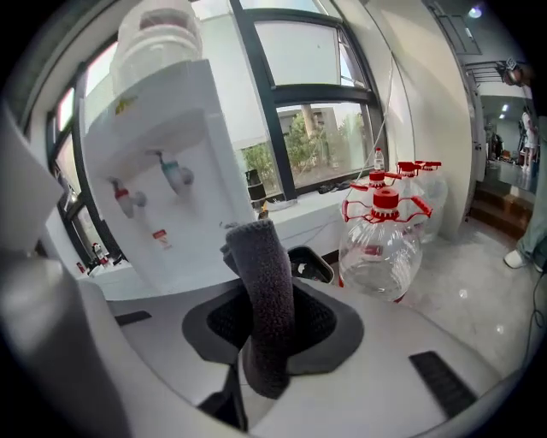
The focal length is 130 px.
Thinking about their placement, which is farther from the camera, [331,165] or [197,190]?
[331,165]

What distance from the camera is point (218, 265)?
0.855 feet

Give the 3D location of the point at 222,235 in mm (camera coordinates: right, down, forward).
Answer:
(-103, 38, 244)

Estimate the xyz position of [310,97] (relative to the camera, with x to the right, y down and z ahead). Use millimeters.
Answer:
(241, -798, 673)

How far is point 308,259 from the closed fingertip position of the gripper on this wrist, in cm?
56.0

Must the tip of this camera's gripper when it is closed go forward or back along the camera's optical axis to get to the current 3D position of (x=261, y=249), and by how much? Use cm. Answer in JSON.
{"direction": "back", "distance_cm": 3.1}

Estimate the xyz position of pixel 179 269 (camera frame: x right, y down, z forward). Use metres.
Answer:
(-0.215, 0.118, 0.241)

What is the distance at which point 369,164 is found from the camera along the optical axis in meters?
1.001

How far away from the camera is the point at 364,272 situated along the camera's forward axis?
0.984 ft

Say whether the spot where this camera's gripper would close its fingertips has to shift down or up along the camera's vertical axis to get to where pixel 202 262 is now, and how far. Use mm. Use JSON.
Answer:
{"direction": "down", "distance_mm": 46}

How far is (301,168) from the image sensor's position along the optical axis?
92.7 cm

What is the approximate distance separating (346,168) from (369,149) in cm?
31.1

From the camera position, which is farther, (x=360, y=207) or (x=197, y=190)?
(x=360, y=207)

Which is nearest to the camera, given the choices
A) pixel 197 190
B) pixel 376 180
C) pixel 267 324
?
pixel 267 324

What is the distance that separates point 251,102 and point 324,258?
105.8cm

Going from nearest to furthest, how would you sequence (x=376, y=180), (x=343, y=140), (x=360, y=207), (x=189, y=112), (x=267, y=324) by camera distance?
(x=267, y=324), (x=189, y=112), (x=360, y=207), (x=376, y=180), (x=343, y=140)

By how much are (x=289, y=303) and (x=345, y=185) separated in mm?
921

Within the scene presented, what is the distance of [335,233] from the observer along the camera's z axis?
2.214ft

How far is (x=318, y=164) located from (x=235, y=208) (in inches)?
37.14

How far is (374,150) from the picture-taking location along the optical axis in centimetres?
90.8

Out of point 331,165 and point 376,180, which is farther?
point 331,165

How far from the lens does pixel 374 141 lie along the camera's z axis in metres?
0.871

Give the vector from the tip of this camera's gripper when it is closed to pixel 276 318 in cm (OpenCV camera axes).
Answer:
(0.8, 1.6, -3.3)

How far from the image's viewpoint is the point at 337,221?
65.3 cm

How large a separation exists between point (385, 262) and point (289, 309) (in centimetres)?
33.7

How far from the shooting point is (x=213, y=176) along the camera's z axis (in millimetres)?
204

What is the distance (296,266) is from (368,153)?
119.6 centimetres
